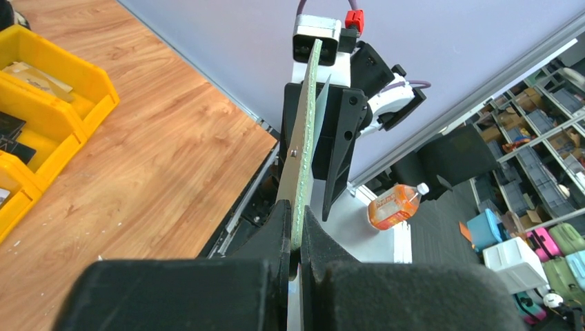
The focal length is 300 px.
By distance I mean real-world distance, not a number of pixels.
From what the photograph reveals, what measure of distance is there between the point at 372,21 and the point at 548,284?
11.613 ft

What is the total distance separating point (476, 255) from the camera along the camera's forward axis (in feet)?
11.259

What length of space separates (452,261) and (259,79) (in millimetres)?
2904

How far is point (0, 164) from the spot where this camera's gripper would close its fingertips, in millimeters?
432

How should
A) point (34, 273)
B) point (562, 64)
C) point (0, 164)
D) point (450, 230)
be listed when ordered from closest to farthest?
point (0, 164)
point (34, 273)
point (450, 230)
point (562, 64)

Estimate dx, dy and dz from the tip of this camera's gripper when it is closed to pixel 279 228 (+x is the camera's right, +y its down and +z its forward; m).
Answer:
(-0.006, 0.002, -0.045)

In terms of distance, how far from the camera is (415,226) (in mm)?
2899

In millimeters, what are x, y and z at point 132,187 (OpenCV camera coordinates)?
(-301, 35, 538)

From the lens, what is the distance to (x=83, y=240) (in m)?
0.447

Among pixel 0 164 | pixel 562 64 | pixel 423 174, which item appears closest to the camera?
pixel 0 164

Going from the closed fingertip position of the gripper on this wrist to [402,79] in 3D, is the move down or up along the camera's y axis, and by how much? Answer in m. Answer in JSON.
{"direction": "up", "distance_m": 0.186}

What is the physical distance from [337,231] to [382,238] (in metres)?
0.204

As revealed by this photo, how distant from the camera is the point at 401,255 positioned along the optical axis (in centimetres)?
96.1

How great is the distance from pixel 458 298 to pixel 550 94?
607.9cm

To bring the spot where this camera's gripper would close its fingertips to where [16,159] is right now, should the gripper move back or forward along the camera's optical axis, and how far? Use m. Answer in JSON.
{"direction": "forward", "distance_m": 0.233}

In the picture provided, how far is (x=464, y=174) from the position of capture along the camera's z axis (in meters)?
2.307

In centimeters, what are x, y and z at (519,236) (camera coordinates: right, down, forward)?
(264.6, 80.8, 351.8)

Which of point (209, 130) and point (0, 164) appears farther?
point (209, 130)

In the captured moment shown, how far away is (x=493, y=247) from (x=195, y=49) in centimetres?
367.1

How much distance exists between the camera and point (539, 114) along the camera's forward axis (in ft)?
14.898

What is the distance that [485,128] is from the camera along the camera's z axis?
17.134 ft

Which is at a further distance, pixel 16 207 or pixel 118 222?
pixel 118 222

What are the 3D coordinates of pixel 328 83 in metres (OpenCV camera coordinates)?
(0.028, -0.078, 0.274)

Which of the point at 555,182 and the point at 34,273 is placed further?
the point at 555,182

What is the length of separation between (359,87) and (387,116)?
267 millimetres

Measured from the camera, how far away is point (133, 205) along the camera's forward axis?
52.4 cm

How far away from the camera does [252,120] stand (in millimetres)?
871
